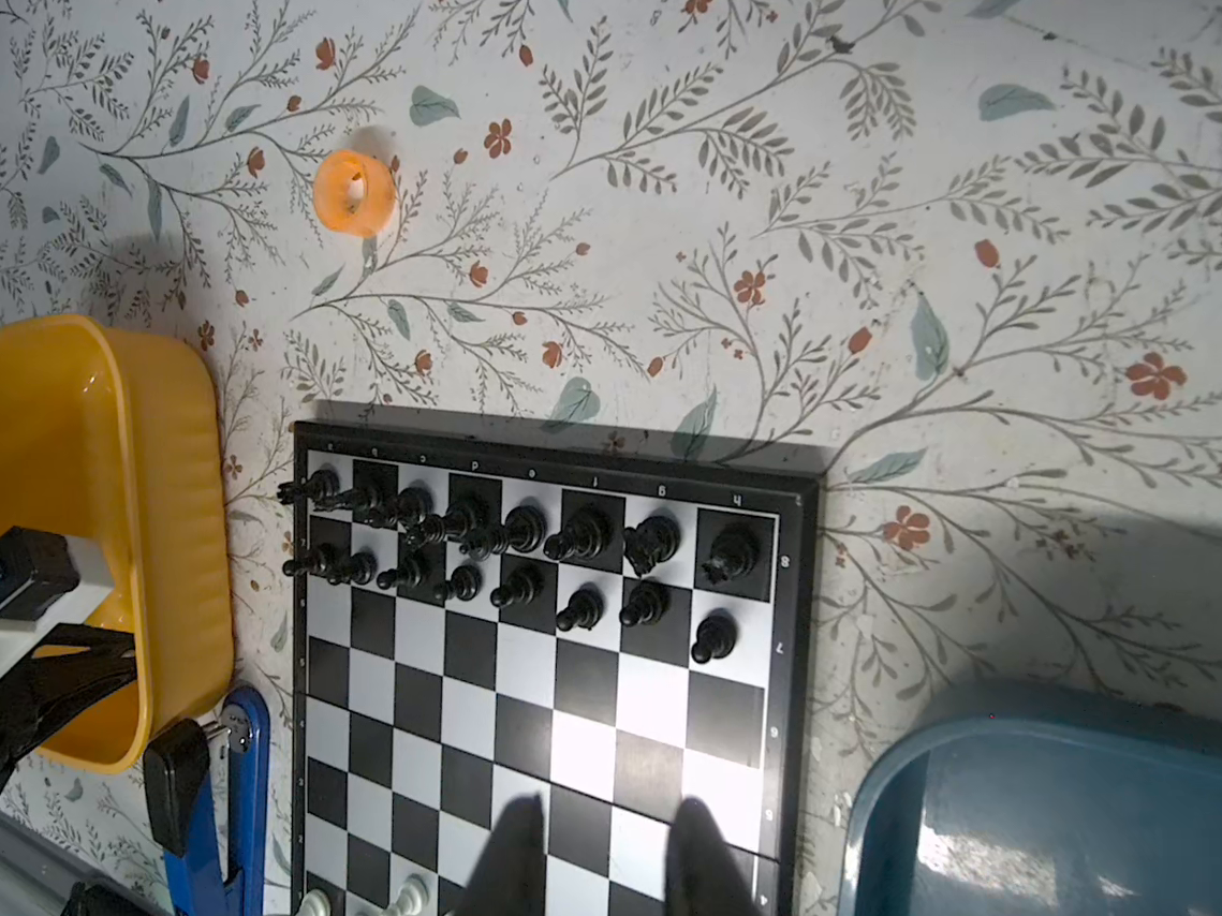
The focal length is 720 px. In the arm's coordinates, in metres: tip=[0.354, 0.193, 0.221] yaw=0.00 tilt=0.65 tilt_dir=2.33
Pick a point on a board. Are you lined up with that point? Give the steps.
Board: pixel (468, 705)
Where the gripper would land if it went straight down: (851, 561)
Gap right in the picture ≈ -0.175 m
Gap up in the picture ≈ -0.077 m
Picture right, in the arm's axes = (cos(yaw), sin(yaw)) = (cos(0.00), sin(0.00)) = (1.000, 0.000)
Picture up, in the arm's axes = (-sin(yaw), cos(yaw)) = (0.000, 1.000)
Move = gap right · picture right + gap up · picture up = -0.175 · (1.000, 0.000) + (-0.077) · (0.000, 1.000) = (-0.175, -0.077) m
New position = tip + move = (0.354, 0.193) + (-0.175, -0.077) = (0.179, 0.116) m
Distance to move = √((-0.175)² + (-0.077)²) = 0.191 m
Lined up (within 0.02 m)? 0.191 ≥ 0.02, so no
